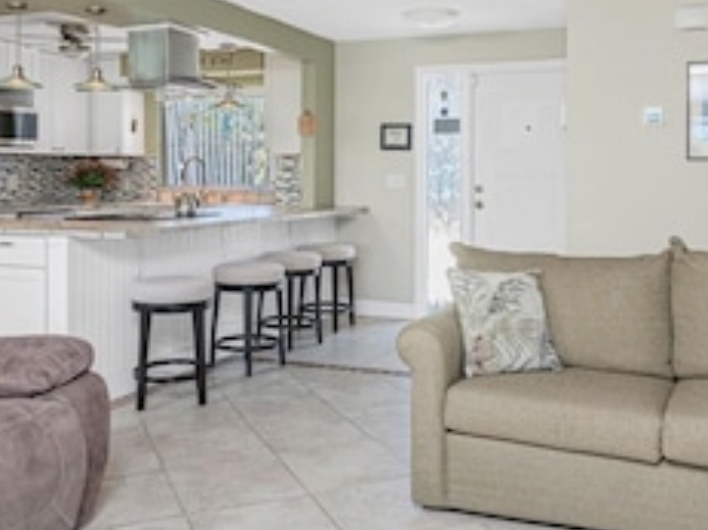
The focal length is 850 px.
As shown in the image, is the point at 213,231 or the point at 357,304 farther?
the point at 357,304

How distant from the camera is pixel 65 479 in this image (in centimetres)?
283

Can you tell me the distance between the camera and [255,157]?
8166 millimetres

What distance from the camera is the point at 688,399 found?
2.87 m

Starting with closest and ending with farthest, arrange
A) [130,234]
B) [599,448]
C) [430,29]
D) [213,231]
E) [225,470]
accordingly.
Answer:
1. [599,448]
2. [225,470]
3. [130,234]
4. [213,231]
5. [430,29]

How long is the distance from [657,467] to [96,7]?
12.5ft

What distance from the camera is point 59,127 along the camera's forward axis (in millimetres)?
7001

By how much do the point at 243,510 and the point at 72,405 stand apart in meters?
0.74

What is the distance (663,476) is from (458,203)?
4.30 m

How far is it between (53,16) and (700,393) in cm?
420

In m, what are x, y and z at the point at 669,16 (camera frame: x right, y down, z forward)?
(1.76, -1.39, 4.54)

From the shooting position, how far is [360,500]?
3261 mm

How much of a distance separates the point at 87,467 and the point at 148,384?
1.79 metres

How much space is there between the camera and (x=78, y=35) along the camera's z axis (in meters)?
5.95

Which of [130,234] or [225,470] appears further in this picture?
[130,234]

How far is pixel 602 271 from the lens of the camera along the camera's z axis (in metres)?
3.38

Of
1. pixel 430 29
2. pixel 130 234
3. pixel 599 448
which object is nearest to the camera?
pixel 599 448

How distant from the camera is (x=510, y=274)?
3383 mm

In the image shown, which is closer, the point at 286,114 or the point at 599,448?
the point at 599,448

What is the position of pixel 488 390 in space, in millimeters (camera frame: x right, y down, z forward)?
(490, 440, 3047)

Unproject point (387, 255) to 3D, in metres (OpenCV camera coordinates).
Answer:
(0.30, -0.10, 7.08)

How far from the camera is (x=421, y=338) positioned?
3145mm

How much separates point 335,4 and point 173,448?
3.18 metres
